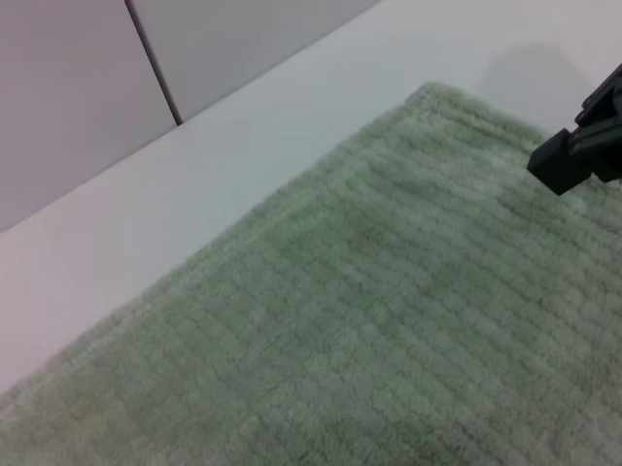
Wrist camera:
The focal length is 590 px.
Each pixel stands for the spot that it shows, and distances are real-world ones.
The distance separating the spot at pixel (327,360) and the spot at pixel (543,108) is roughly 7.6 inches.
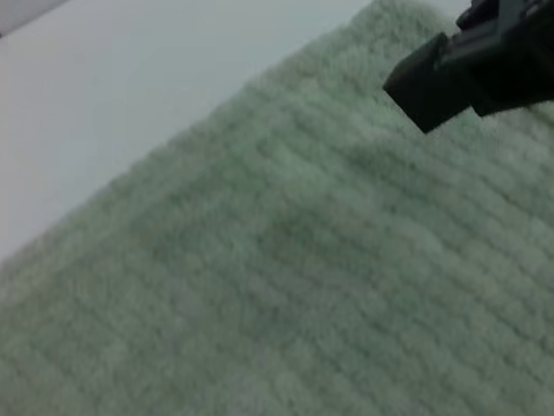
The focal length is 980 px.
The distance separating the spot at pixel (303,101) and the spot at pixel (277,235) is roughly 2.3 inches.
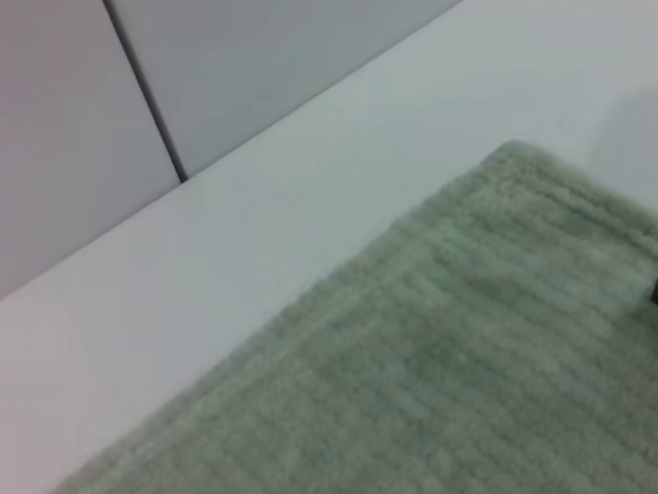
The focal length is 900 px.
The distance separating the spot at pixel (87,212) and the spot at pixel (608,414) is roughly 9.4 inches.
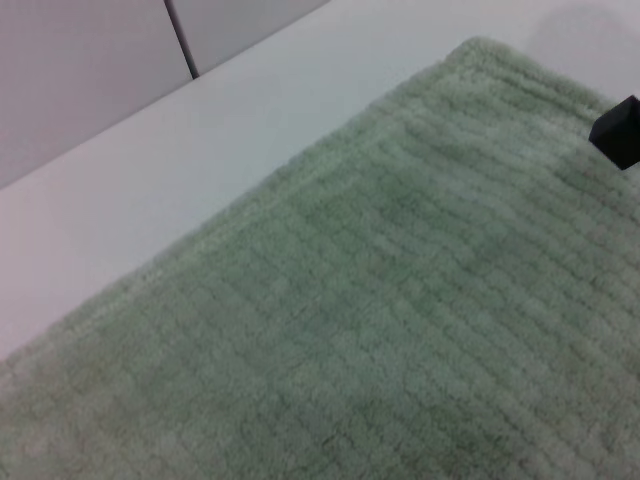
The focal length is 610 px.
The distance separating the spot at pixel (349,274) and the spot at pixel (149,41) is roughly 6.9 inches.
